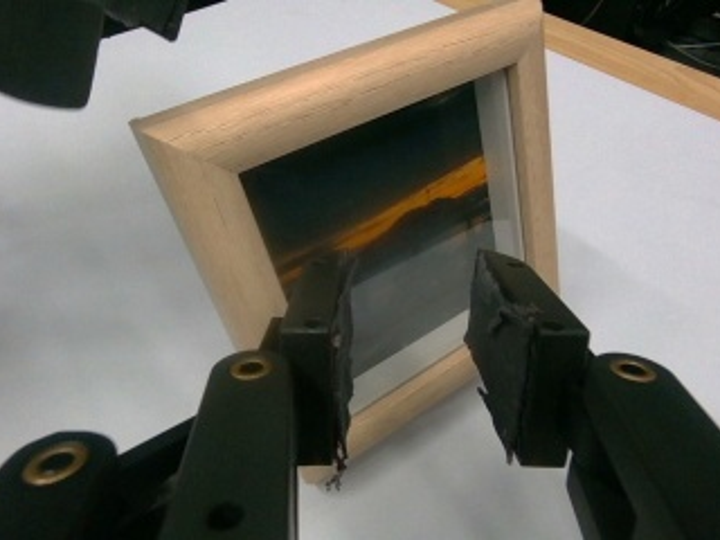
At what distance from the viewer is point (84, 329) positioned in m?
0.217

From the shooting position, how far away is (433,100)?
0.140m

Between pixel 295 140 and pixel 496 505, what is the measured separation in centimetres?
13.5

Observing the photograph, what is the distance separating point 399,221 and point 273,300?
4.9 cm

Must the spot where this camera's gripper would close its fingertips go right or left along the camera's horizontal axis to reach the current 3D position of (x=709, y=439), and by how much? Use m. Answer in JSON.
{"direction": "right", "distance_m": 0.030}

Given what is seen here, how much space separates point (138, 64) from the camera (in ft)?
1.242

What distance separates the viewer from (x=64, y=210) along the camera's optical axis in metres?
0.269

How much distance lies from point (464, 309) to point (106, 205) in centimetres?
20.8

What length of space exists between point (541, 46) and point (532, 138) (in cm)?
2.7

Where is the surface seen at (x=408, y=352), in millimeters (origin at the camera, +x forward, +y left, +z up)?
(170, -17, -29)

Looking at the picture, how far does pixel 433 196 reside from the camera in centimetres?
15.4

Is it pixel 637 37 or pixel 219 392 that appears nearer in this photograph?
pixel 219 392

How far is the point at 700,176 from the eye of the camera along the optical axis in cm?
27.1

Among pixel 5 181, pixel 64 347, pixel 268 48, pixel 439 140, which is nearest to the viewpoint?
pixel 439 140

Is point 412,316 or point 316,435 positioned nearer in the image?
point 316,435

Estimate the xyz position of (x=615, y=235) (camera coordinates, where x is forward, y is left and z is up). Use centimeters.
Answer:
(24.5, -12.9, 1.8)

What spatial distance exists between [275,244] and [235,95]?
0.125 ft

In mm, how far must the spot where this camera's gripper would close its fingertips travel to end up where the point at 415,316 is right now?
57

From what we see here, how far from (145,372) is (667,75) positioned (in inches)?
16.74

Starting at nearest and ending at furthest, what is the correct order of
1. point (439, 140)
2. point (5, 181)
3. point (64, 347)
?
point (439, 140) < point (64, 347) < point (5, 181)

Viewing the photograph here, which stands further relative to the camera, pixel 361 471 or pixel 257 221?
pixel 361 471

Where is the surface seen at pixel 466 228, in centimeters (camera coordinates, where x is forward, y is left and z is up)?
(16.6, -3.6, 1.4)

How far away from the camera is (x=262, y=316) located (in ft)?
0.400

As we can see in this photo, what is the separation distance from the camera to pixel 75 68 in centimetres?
9.4

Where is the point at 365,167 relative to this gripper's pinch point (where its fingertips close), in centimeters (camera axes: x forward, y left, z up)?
(2.5, 0.8, 3.5)

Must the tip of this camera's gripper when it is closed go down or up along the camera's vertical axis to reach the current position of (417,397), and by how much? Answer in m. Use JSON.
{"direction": "down", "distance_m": 0.036}

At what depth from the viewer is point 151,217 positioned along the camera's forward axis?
0.264 meters
